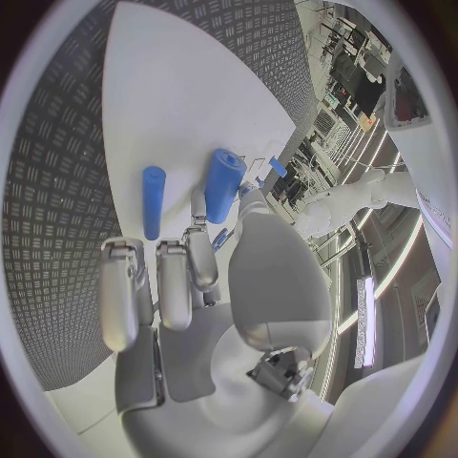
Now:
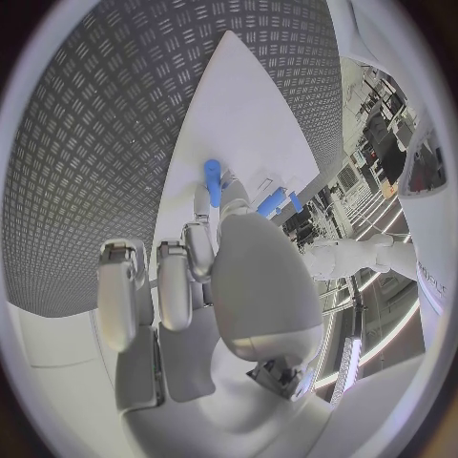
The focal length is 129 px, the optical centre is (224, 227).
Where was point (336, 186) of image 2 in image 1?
[314, 134]
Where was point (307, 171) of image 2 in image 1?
[284, 130]
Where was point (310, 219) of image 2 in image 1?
[296, 175]
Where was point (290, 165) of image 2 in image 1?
[263, 131]
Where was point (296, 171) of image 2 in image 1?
[271, 135]
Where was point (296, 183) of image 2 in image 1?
[274, 147]
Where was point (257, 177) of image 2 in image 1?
hidden
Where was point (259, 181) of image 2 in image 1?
hidden
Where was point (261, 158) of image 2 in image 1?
[227, 137]
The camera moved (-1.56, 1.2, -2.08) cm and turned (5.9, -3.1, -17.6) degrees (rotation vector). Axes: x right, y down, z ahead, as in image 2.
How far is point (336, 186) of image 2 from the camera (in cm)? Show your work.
Match in image 1: (314, 134)
Lens distortion: too large to triangulate
Estimated depth ≈ 200.1 cm
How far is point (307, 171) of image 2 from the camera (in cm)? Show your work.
Match in image 1: (284, 130)
Lens distortion: too large to triangulate
Estimated depth ≈ 24.9 cm
